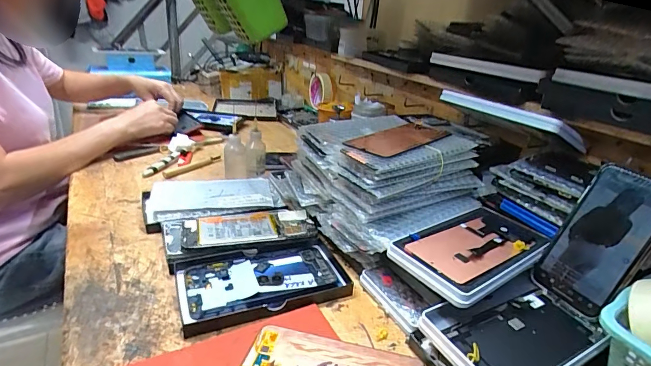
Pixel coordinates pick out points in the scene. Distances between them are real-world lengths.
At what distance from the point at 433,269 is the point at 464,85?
0.912 feet

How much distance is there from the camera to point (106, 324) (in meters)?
0.36

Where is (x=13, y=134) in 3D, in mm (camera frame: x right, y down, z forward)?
(-479, -76, 612)

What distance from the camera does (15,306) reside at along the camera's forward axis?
2.262 feet

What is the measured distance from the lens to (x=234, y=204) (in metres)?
0.54

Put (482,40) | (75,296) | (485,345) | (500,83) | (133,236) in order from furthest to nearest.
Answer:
(482,40)
(133,236)
(500,83)
(75,296)
(485,345)

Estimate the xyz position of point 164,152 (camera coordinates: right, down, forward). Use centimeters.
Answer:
(-30.4, -5.9, 73.5)

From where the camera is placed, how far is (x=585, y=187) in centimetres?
37.4

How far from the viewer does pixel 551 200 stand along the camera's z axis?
0.41m

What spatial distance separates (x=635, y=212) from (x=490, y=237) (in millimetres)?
134

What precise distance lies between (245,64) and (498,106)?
34.81 inches

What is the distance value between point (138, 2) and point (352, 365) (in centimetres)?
181.1

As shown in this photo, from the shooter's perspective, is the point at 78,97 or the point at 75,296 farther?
the point at 78,97

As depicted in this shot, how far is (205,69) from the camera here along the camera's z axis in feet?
3.59

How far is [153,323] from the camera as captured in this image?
0.37 meters

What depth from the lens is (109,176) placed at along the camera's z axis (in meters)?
0.64

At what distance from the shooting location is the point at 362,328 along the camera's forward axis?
0.37 meters

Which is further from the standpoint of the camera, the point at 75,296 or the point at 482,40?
the point at 482,40

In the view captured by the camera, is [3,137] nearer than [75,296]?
No

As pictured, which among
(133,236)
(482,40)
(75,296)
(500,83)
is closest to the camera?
(75,296)

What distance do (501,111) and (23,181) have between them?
66.2 cm

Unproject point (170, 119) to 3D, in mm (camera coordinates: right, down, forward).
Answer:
(-311, -129, 782)

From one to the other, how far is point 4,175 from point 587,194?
0.74m
